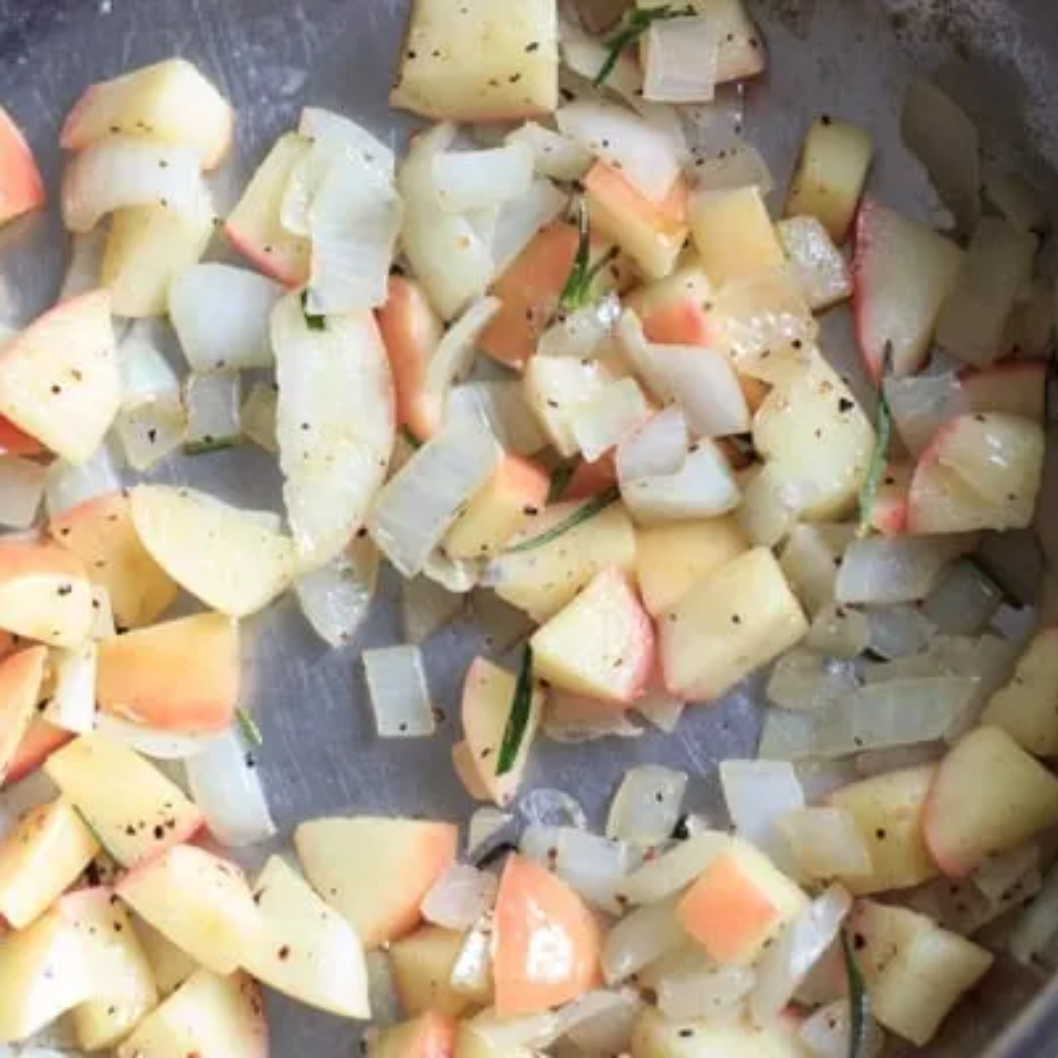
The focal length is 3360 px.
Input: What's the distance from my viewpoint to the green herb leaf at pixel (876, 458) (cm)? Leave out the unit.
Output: 51.8
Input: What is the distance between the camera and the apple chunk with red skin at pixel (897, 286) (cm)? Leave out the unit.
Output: 52.5
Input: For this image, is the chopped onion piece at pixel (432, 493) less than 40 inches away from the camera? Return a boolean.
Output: True
